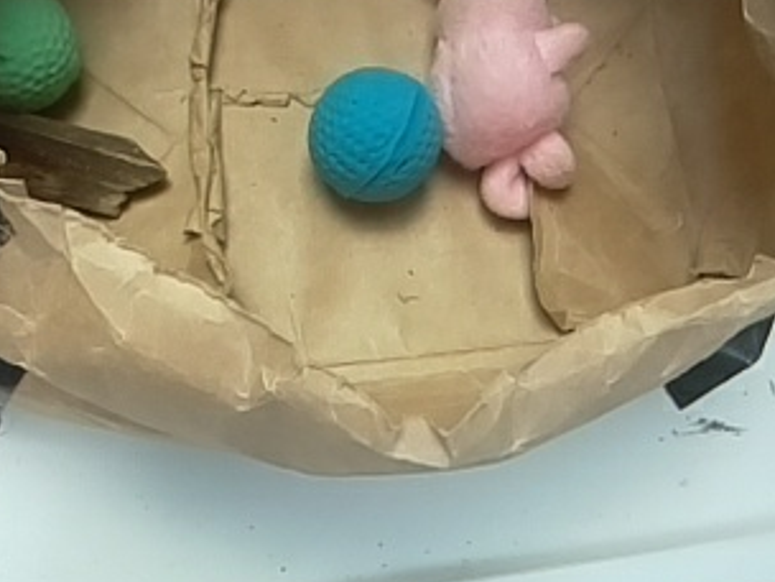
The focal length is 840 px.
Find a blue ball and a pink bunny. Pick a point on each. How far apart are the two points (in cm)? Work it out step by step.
Blue ball: at (373, 128), depth: about 24.3 cm
Pink bunny: at (503, 52), depth: about 24.4 cm
Gap in the image plane: about 4.5 cm
Depth gap = 24.4 - 24.3 = 0.1 cm
Distance = sqrt(gap in the image plane^2 + depth gap^2) = sqrt(4.5^2 + 0.1^2) = 4.5 cm
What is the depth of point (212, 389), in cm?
15.0
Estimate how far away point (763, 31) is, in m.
0.192
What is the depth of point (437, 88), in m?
0.258
